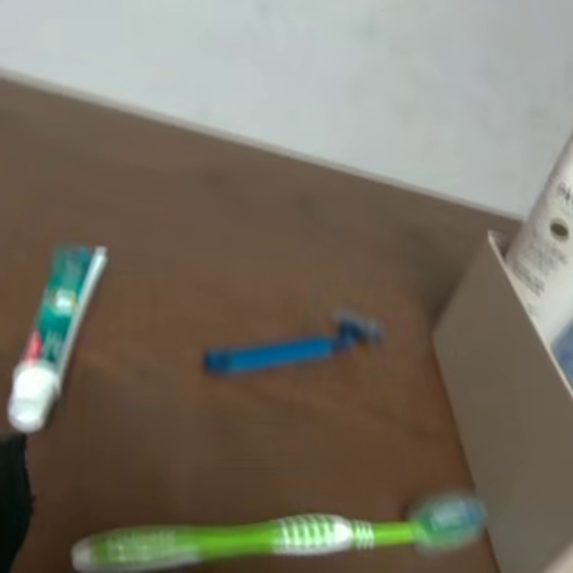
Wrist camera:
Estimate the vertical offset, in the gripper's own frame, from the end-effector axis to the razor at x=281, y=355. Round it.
The up/down move of the end effector in its own frame that lines it up with the razor at x=281, y=355 is 5 inches down.
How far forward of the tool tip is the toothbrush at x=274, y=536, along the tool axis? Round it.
Roughly 4 inches ahead of the tips.
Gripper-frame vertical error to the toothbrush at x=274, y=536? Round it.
The up/down offset of the toothbrush at x=274, y=536 from the tool axis, in the gripper's frame, is 6 inches down.
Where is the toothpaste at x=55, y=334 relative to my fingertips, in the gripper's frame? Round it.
Measured from the fingertips in the end effector's frame, the toothpaste at x=55, y=334 lies 5 inches to the left, 4 inches down and 7 inches forward.
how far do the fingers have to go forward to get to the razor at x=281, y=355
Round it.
Something like 9 inches.
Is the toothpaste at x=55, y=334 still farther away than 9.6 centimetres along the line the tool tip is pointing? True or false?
True
